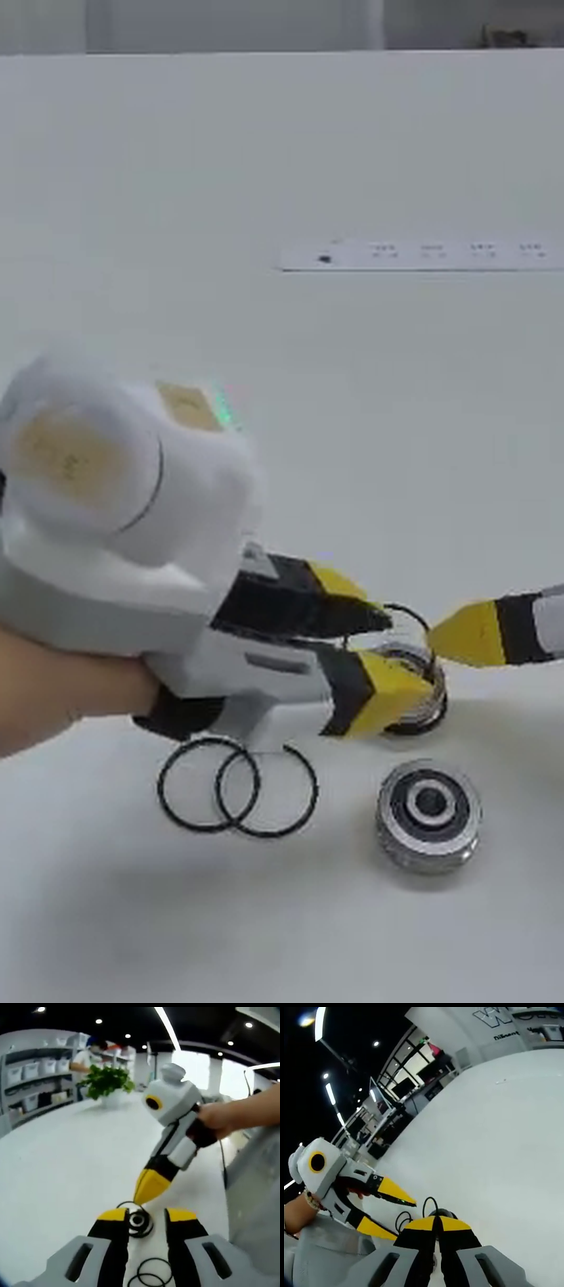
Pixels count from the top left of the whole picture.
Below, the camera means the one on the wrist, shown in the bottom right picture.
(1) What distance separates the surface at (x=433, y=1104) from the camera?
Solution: about 0.620 m
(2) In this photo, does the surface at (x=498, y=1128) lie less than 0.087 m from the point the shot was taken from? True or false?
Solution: false
